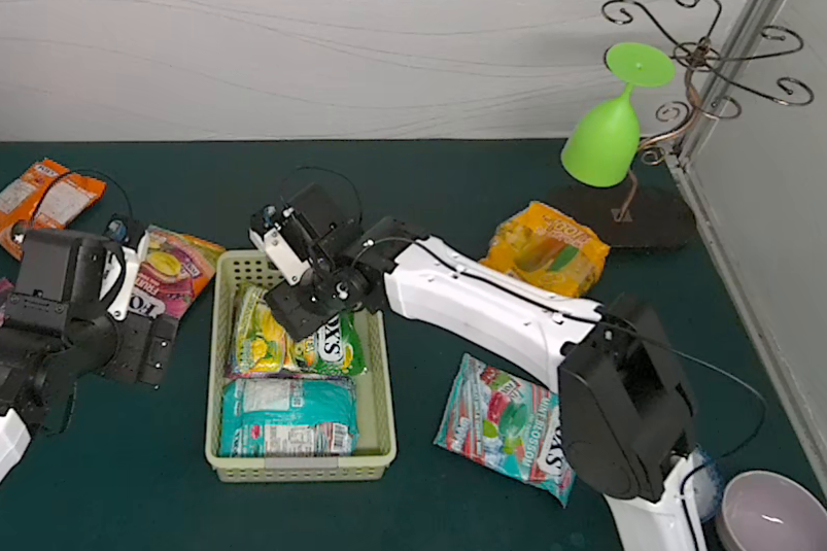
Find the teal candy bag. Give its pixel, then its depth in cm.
(257, 415), 90.6 cm
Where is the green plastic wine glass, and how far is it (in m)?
(601, 148), 0.926 m
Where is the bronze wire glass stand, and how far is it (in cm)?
(625, 214), 113.4 cm
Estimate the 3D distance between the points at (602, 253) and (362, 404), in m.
0.41
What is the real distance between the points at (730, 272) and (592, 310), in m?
0.73
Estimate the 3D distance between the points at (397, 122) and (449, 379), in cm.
48.0
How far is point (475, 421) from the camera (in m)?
0.91
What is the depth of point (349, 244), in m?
0.70
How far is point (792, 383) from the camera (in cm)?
103.5
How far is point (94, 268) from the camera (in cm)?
59.9
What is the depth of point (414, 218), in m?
0.69
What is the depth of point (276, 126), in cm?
126.0
